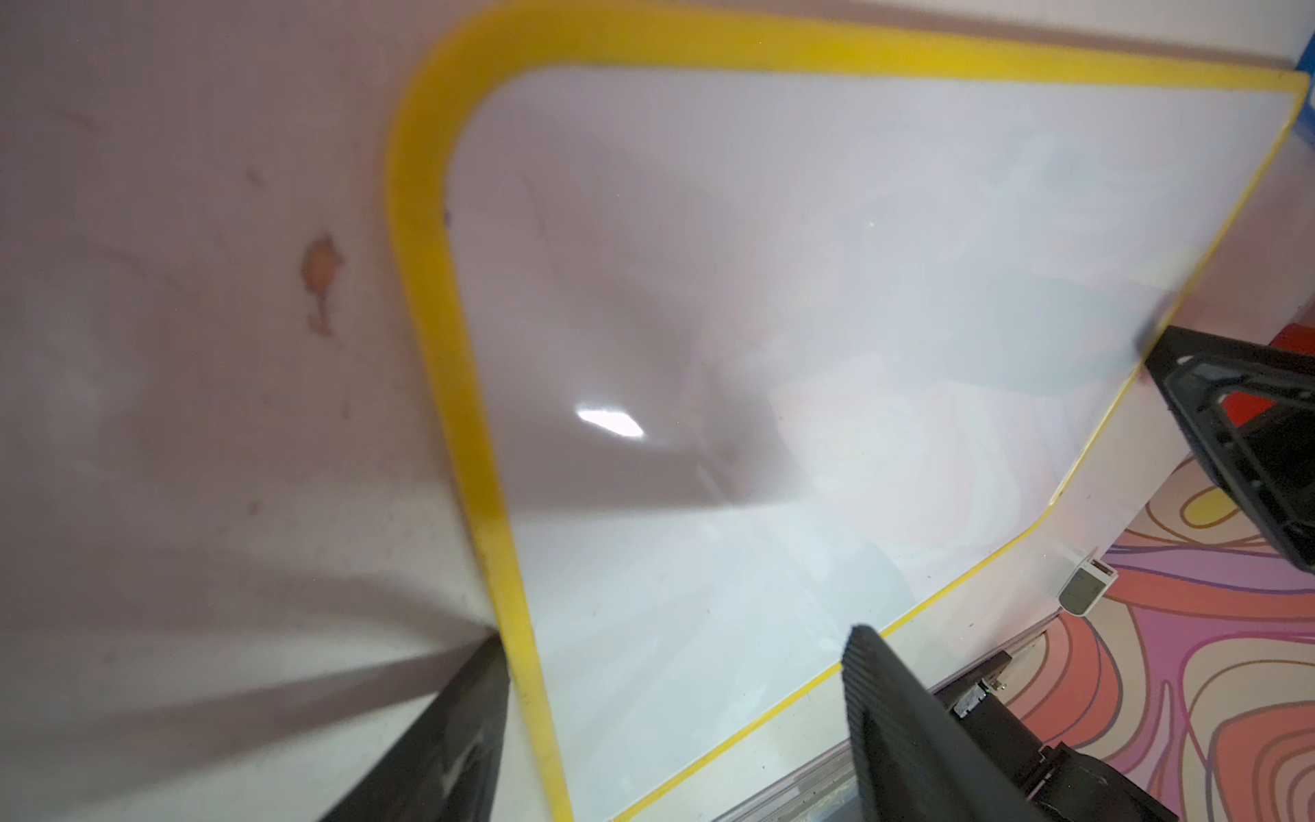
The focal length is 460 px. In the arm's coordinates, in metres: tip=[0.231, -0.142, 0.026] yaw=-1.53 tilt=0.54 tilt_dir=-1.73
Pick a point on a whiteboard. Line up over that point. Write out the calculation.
Whiteboard: pixel (819, 298)
Where the gripper would land: (624, 599)
Error right in the picture ~ 0.038 m
Error up in the picture ~ 0.064 m
Picture right, in the arm's axes = (cos(yaw), sin(yaw)) = (cos(-1.53), sin(-1.53)) = (0.041, -0.999)
Picture up, in the arm's axes = (-sin(yaw), cos(yaw)) = (0.999, 0.041)
Move = error right * picture right + error up * picture up = 0.038 * (0.041, -0.999) + 0.064 * (0.999, 0.041) = (0.065, -0.035) m
Goal = tip + move = (0.231, -0.142) + (0.065, -0.035) = (0.296, -0.177) m
Distance to move = sqrt(0.065**2 + (-0.035)**2) = 0.074 m
Lined up already (within 0.02 m)? 0.074 >= 0.02, so no
